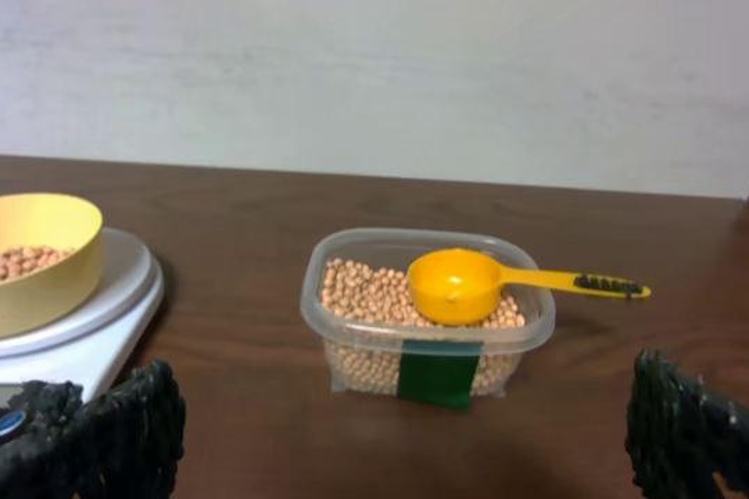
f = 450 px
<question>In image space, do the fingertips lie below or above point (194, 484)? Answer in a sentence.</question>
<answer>In the picture, the fingertips are above point (194, 484).</answer>
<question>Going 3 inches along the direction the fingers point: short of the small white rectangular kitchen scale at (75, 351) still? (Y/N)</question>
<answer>Y</answer>
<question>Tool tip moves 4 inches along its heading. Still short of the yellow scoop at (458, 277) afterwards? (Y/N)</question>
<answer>Y</answer>
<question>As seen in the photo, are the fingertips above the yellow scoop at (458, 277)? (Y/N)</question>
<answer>N.</answer>
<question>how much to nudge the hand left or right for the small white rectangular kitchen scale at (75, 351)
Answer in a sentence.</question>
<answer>For the fingers to line up with the small white rectangular kitchen scale at (75, 351), the hand should shift 8.0 inches to the left.</answer>
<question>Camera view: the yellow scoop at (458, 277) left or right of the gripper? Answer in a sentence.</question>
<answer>With the gripper as reference, the yellow scoop at (458, 277) sits to the right.</answer>
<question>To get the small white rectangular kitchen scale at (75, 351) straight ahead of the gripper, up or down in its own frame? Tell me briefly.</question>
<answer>Move down.</answer>
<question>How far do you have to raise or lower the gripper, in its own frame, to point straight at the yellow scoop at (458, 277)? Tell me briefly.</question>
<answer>Shift 2.8 inches down.</answer>
